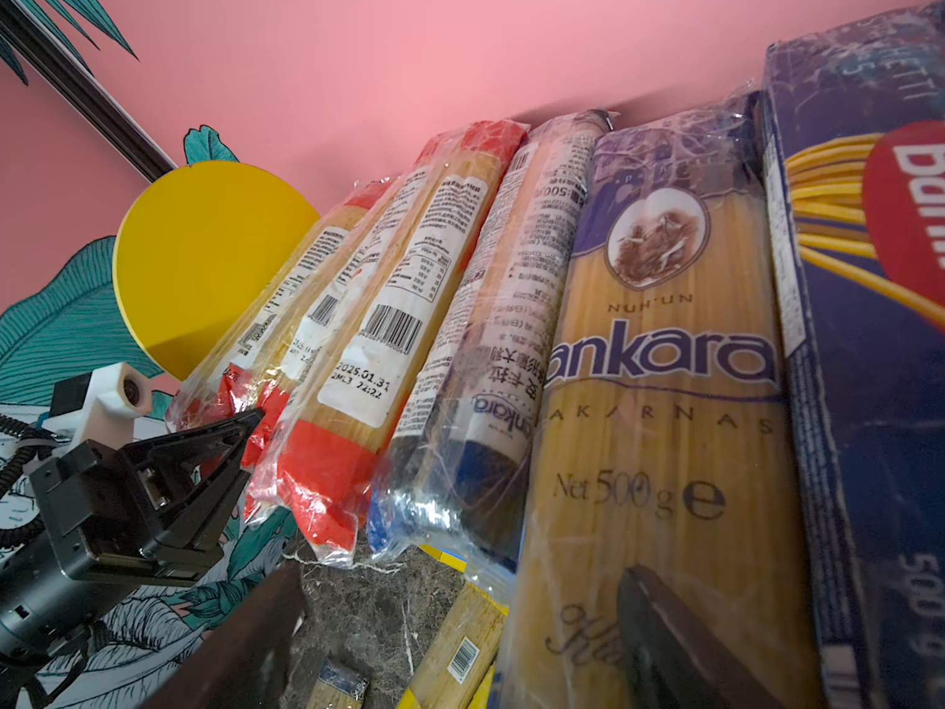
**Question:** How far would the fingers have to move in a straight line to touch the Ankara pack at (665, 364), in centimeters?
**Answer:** Approximately 8.7 cm

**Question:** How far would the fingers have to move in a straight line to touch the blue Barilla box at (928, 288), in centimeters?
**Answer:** Approximately 12.5 cm

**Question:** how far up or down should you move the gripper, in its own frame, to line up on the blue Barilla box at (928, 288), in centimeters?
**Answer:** 5.7 cm up

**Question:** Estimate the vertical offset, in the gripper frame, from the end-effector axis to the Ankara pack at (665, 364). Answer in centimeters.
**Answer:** 2.5 cm up

